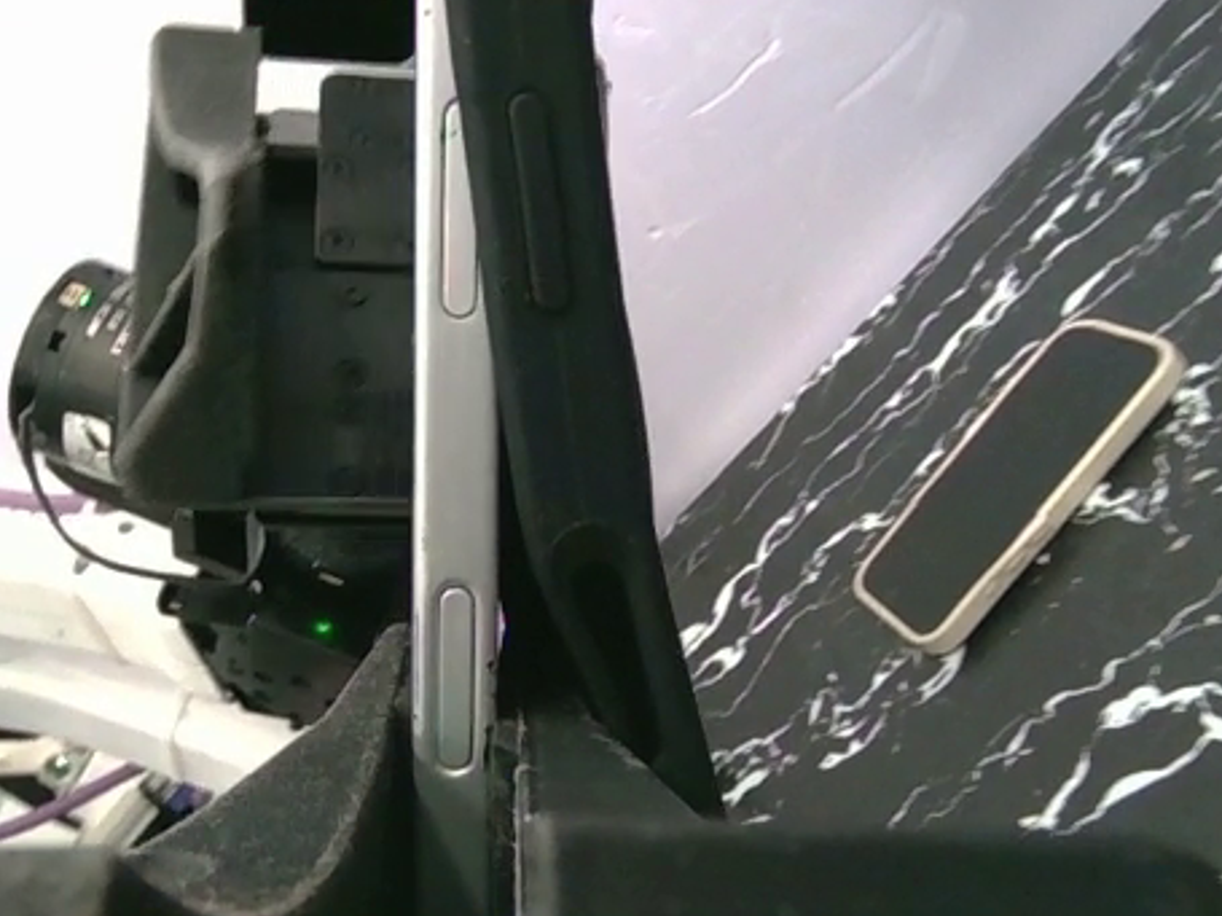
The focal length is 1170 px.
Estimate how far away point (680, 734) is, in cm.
11.3
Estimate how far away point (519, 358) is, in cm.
9.9
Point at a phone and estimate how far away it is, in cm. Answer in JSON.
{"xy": [1075, 406], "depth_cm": 47.5}
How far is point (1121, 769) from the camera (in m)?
0.365
